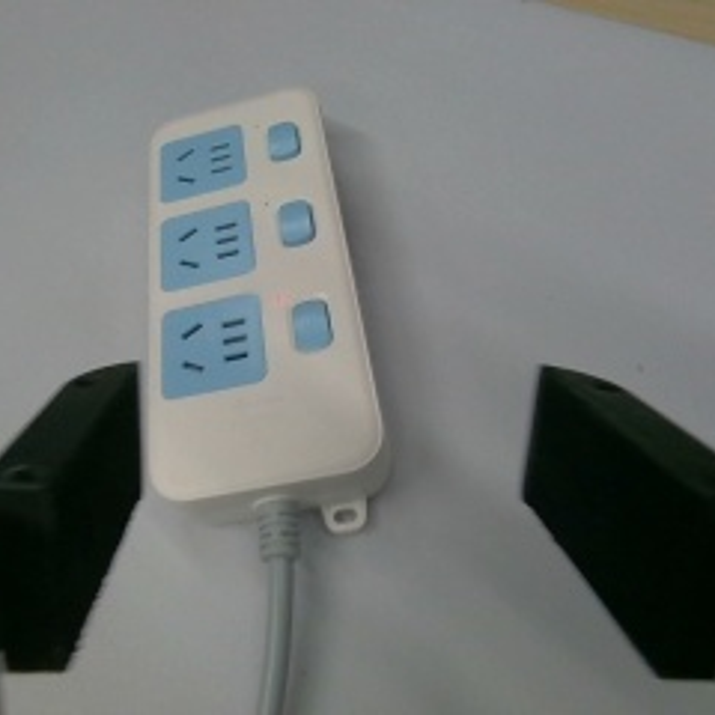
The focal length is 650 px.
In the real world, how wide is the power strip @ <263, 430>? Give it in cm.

6.9 cm

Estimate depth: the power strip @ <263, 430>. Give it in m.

0.190 m

